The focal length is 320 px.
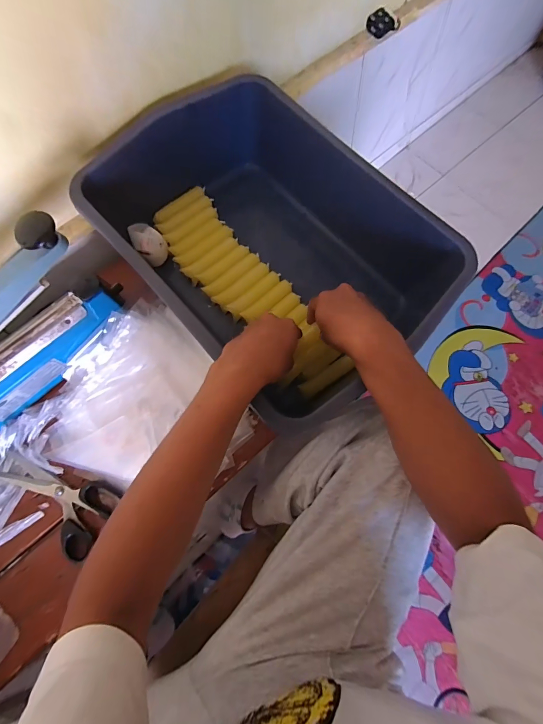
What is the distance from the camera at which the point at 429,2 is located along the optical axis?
0.742 metres

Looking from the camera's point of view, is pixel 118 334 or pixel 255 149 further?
pixel 255 149

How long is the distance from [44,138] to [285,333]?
1.440 ft

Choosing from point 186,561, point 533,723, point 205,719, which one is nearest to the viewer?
point 533,723

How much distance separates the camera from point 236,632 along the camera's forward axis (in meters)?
0.435

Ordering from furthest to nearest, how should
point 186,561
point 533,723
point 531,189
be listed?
point 531,189 > point 186,561 > point 533,723

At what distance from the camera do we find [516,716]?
209 mm

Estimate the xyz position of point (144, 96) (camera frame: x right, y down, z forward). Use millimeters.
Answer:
(-196, -411, 498)

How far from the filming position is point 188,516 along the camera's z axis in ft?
0.996

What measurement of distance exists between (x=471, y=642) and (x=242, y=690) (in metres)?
0.279

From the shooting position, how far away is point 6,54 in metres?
0.372

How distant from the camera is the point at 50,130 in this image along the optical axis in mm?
446

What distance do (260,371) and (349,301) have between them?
136 mm

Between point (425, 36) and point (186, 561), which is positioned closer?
point (186, 561)

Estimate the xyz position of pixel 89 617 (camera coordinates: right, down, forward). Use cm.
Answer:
(-15.0, 21.0, 26.5)

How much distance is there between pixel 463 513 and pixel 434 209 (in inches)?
38.01

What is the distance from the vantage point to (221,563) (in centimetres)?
67.4

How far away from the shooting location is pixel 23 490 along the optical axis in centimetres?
47.2

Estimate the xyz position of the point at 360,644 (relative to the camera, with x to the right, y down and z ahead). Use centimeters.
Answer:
(11.0, 35.0, 39.9)

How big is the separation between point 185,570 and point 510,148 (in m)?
1.511

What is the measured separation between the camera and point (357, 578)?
39.9 cm

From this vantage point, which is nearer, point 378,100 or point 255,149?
point 255,149

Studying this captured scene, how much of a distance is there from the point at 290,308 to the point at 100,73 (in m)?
0.417
